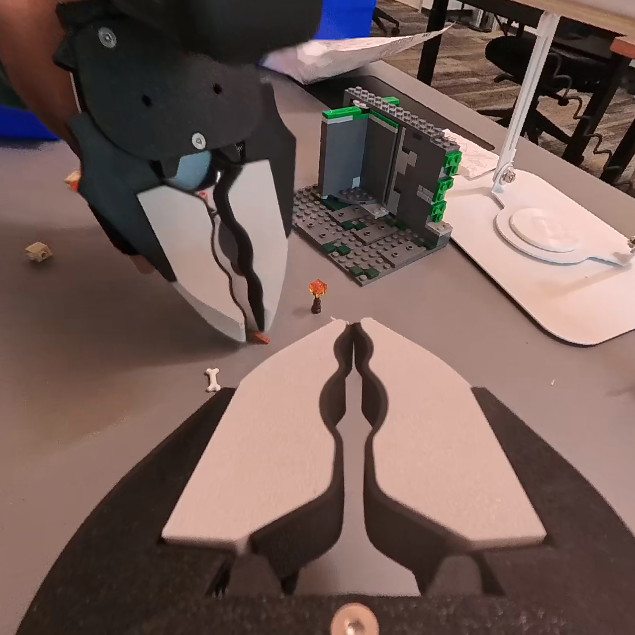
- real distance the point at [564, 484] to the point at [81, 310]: 27.1 cm
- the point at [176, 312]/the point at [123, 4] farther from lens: the point at [176, 312]
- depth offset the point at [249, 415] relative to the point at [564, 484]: 2.2 cm
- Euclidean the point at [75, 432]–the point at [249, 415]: 15.6 cm
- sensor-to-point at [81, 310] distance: 26.0 cm
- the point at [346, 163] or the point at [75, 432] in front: the point at [75, 432]
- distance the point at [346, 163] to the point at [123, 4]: 23.8 cm
